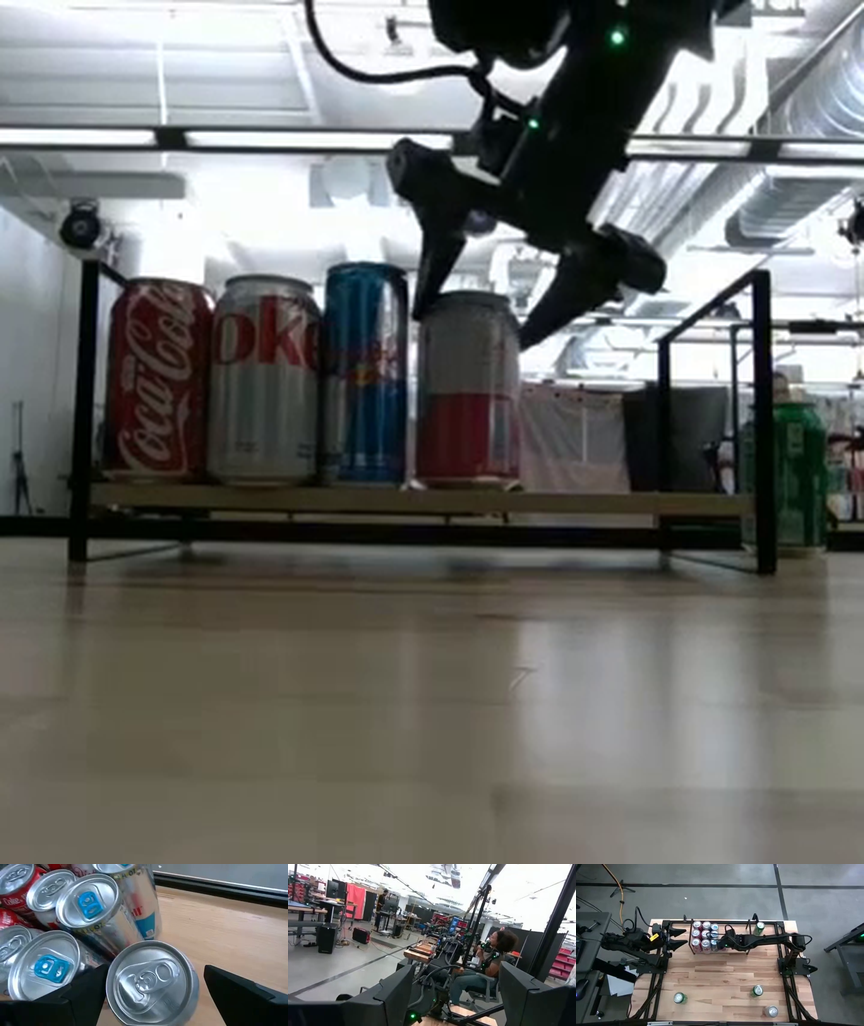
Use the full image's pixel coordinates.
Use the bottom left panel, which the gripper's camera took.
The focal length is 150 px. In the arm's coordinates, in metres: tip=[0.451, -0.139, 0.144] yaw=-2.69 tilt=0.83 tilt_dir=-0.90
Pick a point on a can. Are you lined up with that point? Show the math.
Can: pixel (151, 983)
Spot straight below the gripper: (160, 969)
Gap right in the picture ≈ -0.004 m
Gap up in the picture ≈ -0.013 m
Picture right, in the arm's axes = (cos(yaw), sin(yaw)) = (cos(-2.69), sin(-2.69)) = (-0.900, -0.436)
Picture up, in the arm's axes = (-sin(yaw), cos(yaw)) = (0.436, -0.900)
Move = gap right × picture right + gap up × picture up = -0.004 × (-0.900, -0.436) + (-0.013) × (0.436, -0.900) = (-0.002, 0.013) m
Goal = tip + move = (0.451, -0.139) + (-0.002, 0.013) = (0.449, -0.126) m
Length of the move = √((-0.002)² + 0.013²) = 0.013 m
Lined up (within 0.02 m)? 0.013 < 0.02, so yes
